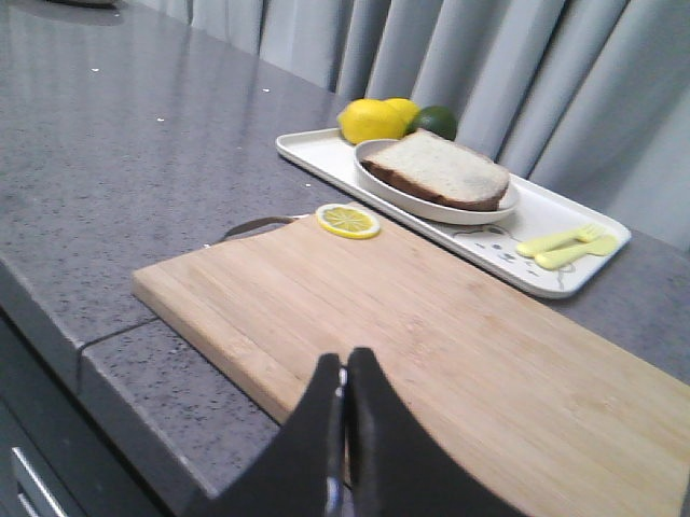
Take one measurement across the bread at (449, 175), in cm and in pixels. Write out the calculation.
Actual size ≈ 13.6 cm
Edge pixels: (385, 148), (500, 197)
Size in pixels = √((500 - 385)² + (197 - 148)²) = 125 px
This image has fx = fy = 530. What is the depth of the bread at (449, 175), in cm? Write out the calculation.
Distance from the camera = focal length · actual size / size in pixels = 530 · 13.6 / 125 = 57.7 cm
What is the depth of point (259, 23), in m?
1.052
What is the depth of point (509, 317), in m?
0.399
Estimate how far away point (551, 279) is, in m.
0.501
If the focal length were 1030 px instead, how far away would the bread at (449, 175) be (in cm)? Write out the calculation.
Distance from the camera = focal length · actual size / size in pixels = 1030 · 13.6 / 125 = 112.1 cm
